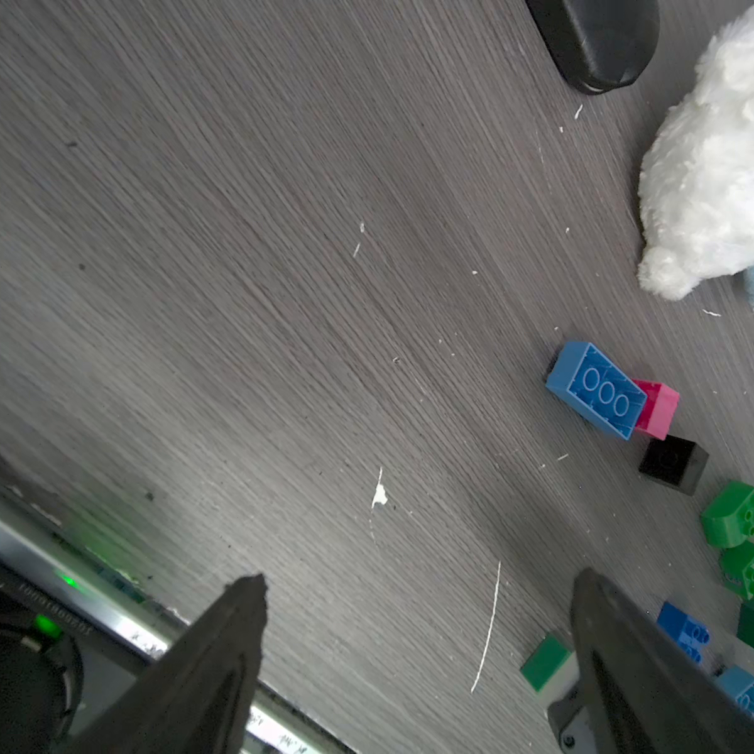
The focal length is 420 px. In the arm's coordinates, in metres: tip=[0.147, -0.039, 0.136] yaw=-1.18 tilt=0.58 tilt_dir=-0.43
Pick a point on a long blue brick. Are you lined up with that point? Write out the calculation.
Long blue brick: pixel (595, 391)
Spot straight below the gripper: (303, 452)
Gap right in the picture ≈ 0.173 m
Gap up in the picture ≈ 0.020 m
Picture right, in the arm's axes = (cos(yaw), sin(yaw)) = (cos(-1.18), sin(-1.18)) = (0.381, -0.925)
Picture up, in the arm's axes = (-sin(yaw), cos(yaw)) = (0.925, 0.381)
Move = gap right × picture right + gap up × picture up = 0.173 × (0.381, -0.925) + 0.020 × (0.925, 0.381) = (0.084, -0.152) m
New position = tip + move = (0.147, -0.039) + (0.084, -0.152) = (0.231, -0.191) m
Length of the move = √(0.084² + (-0.152)²) = 0.174 m
Lined up (within 0.02 m)? 0.174 ≥ 0.02, so no
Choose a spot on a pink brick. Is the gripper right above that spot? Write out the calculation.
Pink brick: pixel (659, 408)
Spot straight below the gripper: (303, 452)
Gap right in the picture ≈ 0.216 m
Gap up in the picture ≈ 0.008 m
Picture right, in the arm's axes = (cos(yaw), sin(yaw)) = (cos(-1.18), sin(-1.18)) = (0.381, -0.925)
Picture up, in the arm's axes = (-sin(yaw), cos(yaw)) = (0.925, 0.381)
Move = gap right × picture right + gap up × picture up = 0.216 × (0.381, -0.925) + 0.008 × (0.925, 0.381) = (0.090, -0.197) m
New position = tip + move = (0.147, -0.039) + (0.090, -0.197) = (0.237, -0.236) m
Length of the move = √(0.090² + (-0.197)²) = 0.217 m
Lined up (within 0.02 m)? 0.217 ≥ 0.02, so no
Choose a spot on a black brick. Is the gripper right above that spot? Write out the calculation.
Black brick: pixel (671, 463)
Spot straight below the gripper: (303, 452)
Gap right in the picture ≈ 0.252 m
Gap up in the picture ≈ -0.035 m
Picture right, in the arm's axes = (cos(yaw), sin(yaw)) = (cos(-1.18), sin(-1.18)) = (0.381, -0.925)
Picture up, in the arm's axes = (-sin(yaw), cos(yaw)) = (0.925, 0.381)
Move = gap right × picture right + gap up × picture up = 0.252 × (0.381, -0.925) + (-0.035) × (0.925, 0.381) = (0.064, -0.246) m
New position = tip + move = (0.147, -0.039) + (0.064, -0.246) = (0.211, -0.285) m
Length of the move = √(0.064² + (-0.246)²) = 0.254 m
Lined up (within 0.02 m)? 0.254 ≥ 0.02, so no
